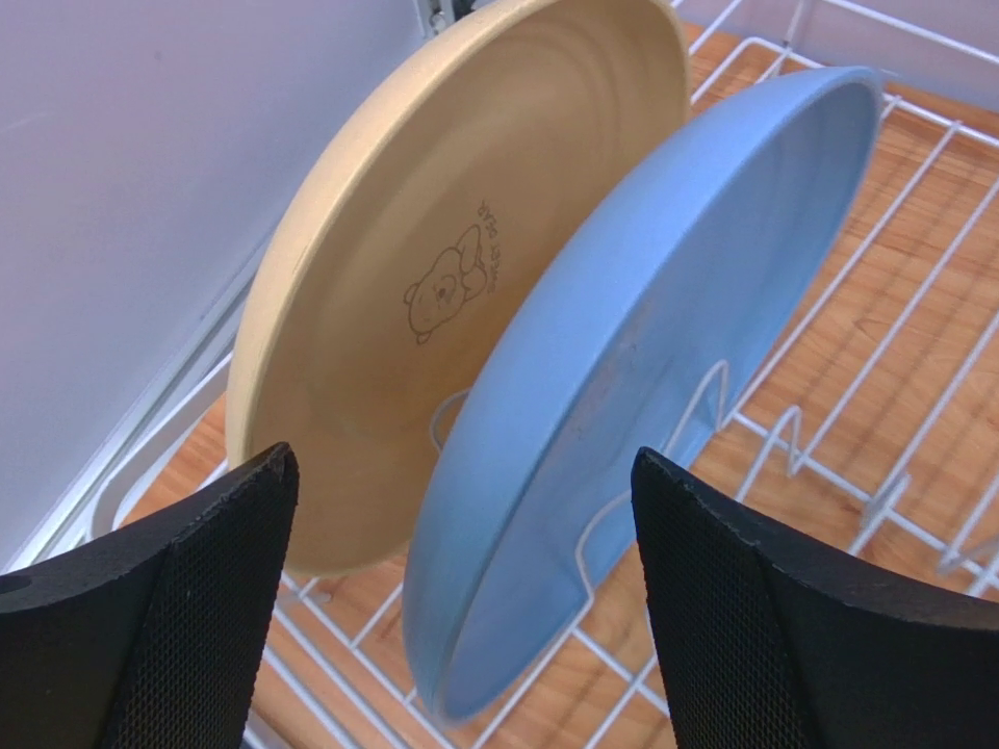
Would the dish rack @ (920, 435) get closer to the centre if the camera's view shifted right?
Yes.
Of two statements, 'the dish rack @ (920, 435) is left of the centre' and 'the dish rack @ (920, 435) is right of the centre', which is true, the second or the first?
The second.
